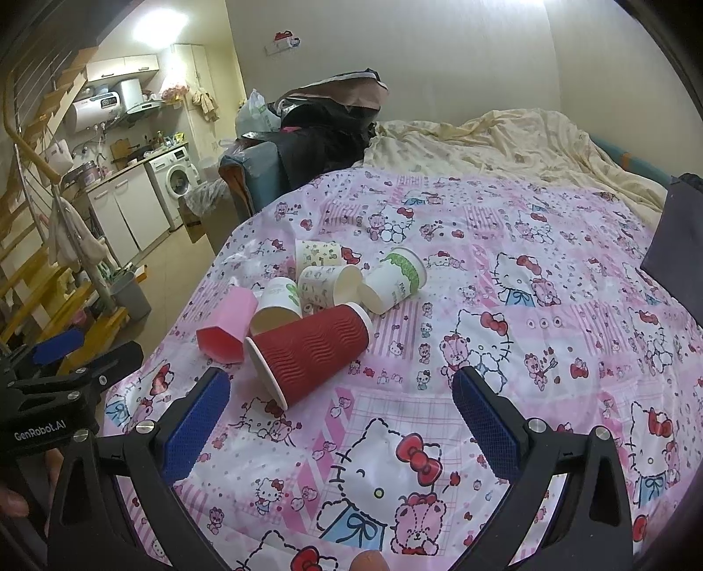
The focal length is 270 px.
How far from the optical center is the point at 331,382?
30.0 cm

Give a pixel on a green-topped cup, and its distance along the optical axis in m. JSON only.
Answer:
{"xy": [397, 278], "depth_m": 0.357}

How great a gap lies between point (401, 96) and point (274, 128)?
2.687ft

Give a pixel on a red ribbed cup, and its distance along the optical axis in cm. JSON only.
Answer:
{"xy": [316, 352], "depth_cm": 26.6}

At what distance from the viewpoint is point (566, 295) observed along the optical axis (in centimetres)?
31.8

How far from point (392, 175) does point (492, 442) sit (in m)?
0.907

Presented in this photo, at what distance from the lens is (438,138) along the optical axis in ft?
4.024

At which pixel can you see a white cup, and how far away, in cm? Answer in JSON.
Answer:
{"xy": [278, 302], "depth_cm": 32.3}

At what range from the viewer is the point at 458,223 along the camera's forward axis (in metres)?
0.531

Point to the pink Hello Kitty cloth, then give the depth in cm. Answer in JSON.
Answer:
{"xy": [505, 307], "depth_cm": 34.2}

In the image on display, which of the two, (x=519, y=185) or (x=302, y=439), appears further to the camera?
(x=519, y=185)

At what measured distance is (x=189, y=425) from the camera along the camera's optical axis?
73 mm

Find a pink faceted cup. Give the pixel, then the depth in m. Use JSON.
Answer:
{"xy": [229, 325], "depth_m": 0.301}

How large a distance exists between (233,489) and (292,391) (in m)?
0.119

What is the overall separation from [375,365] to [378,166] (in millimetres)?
826

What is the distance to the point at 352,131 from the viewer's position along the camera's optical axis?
111.8 centimetres

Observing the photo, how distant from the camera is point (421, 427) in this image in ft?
0.792

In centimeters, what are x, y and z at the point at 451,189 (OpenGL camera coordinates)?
(32.1, 29.5, -69.3)

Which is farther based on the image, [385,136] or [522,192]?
[385,136]

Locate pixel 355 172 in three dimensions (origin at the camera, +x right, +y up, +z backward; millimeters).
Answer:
(45, 357, -757)

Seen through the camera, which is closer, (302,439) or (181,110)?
(302,439)

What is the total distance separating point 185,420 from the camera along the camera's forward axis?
0.237 ft
